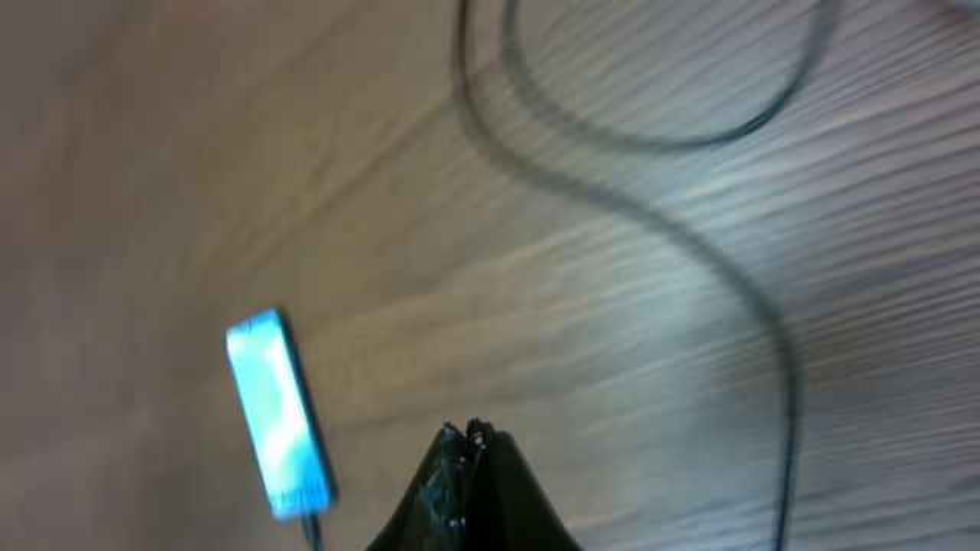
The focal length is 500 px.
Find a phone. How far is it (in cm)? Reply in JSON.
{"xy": [280, 418], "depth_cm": 40.2}
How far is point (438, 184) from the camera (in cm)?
33.3
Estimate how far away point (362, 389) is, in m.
0.370
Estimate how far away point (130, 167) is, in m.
0.505
